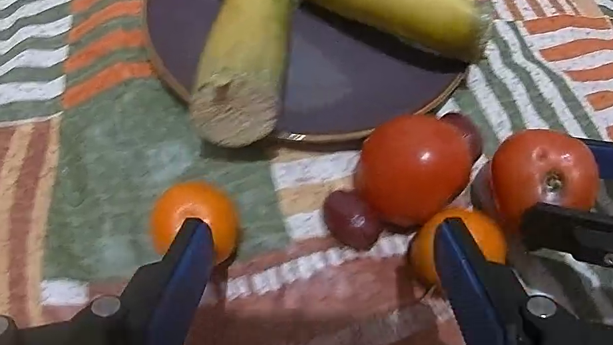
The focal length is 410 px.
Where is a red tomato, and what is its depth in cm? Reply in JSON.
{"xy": [414, 166], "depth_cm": 15.2}
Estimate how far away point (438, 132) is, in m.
0.159
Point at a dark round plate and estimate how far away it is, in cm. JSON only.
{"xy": [351, 76], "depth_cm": 21.3}
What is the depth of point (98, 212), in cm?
15.8
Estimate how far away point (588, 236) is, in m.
0.121
